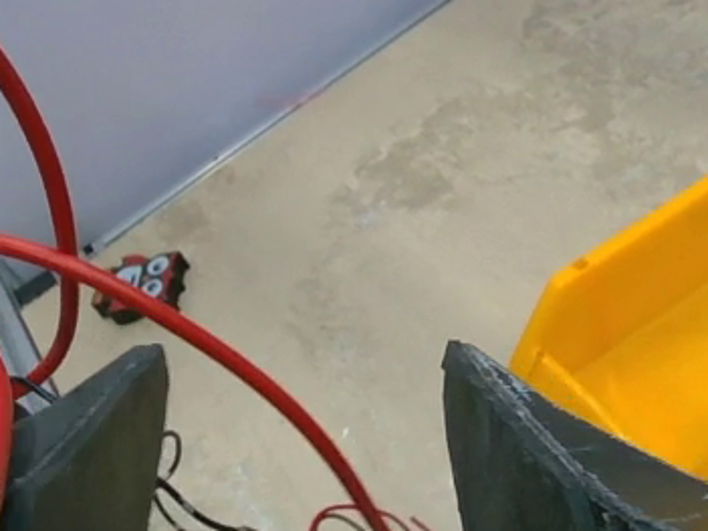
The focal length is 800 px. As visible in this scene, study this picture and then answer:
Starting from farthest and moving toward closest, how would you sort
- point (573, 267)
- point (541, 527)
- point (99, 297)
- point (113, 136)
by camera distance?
point (113, 136) → point (99, 297) → point (573, 267) → point (541, 527)

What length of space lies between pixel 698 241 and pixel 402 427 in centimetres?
19.3

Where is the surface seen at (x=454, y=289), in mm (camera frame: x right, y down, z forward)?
(65, 16, 521)

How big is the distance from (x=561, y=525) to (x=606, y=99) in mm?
554

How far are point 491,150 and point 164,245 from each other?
0.27 metres

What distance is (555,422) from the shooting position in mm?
103

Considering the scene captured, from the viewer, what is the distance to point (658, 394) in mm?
433

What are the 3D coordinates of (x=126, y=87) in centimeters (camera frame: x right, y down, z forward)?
(-19.3, -15.0, 66.1)

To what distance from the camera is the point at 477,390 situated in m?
0.12

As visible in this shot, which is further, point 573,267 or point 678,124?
point 678,124

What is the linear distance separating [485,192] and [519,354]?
0.564 feet

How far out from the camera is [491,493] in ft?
0.36

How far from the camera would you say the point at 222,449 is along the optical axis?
1.621 ft

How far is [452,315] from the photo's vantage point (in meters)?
0.51

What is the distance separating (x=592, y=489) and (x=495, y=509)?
29 millimetres

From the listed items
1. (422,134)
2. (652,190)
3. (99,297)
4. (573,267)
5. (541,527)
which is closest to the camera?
(541,527)

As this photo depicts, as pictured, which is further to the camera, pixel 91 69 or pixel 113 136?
pixel 113 136

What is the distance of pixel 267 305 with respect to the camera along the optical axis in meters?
0.56

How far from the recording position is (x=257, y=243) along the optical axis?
604mm

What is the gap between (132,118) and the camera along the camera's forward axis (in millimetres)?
678

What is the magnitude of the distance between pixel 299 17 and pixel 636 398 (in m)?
0.46

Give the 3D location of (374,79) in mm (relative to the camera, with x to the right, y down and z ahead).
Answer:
(17, -161, 691)

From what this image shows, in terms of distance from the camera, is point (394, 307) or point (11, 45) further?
point (11, 45)
